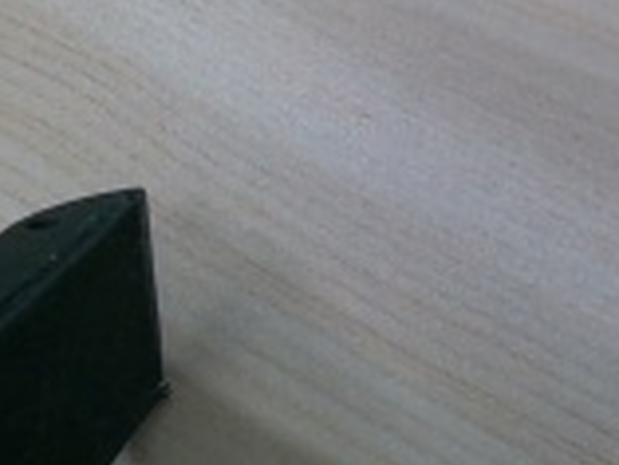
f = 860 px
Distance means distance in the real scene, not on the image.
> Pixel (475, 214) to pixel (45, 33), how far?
roughly 8.1 centimetres
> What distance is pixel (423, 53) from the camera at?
roughly 13.8 centimetres
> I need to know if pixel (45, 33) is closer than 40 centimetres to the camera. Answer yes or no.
yes
